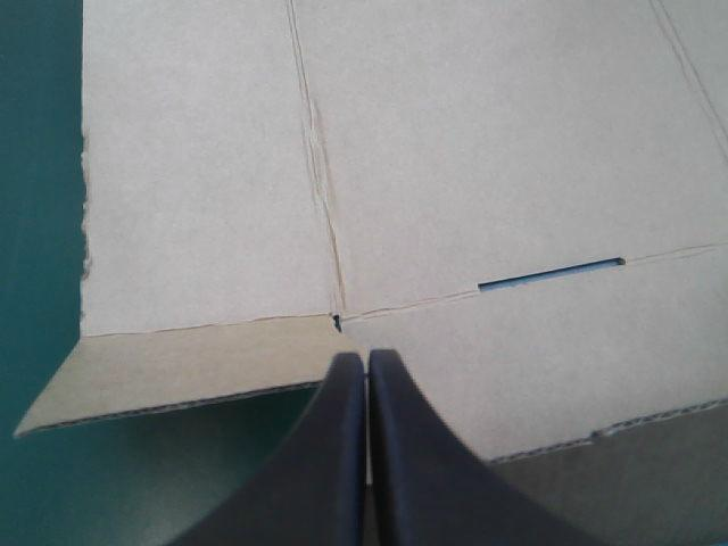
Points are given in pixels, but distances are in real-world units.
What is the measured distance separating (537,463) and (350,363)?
0.431ft

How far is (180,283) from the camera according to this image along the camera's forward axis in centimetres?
23.9

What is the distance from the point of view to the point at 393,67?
0.871 ft

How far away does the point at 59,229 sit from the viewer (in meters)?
0.25

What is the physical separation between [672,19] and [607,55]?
0.122ft

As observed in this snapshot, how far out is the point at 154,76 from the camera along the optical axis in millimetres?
277

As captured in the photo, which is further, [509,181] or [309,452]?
[509,181]

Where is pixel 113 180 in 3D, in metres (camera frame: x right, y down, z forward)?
(-0.113, -0.030, 0.260)

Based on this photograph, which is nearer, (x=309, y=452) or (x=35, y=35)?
(x=309, y=452)

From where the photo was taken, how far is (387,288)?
0.23 metres

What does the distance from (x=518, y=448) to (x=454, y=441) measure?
0.14m

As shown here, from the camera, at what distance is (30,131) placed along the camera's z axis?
0.27 m

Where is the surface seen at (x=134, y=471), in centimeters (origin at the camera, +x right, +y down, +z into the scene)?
(-8.4, 8.5, 21.2)

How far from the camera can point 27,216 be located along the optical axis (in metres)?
0.26

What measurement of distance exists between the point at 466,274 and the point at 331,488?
17.0 centimetres

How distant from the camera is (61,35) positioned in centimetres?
28.9

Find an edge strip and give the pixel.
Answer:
(172,371)
